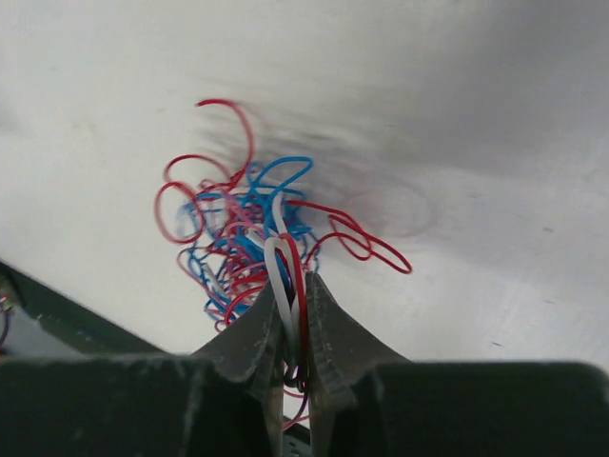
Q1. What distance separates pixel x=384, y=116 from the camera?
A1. 16.9 centimeters

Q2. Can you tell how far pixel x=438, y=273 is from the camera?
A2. 19.9 centimeters

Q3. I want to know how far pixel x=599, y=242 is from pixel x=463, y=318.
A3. 7.3 centimeters

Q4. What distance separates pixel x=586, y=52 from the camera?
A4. 12.7 centimeters

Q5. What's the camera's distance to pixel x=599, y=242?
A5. 15.5 centimeters

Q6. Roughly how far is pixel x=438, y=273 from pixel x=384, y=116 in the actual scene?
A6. 8.1 centimeters

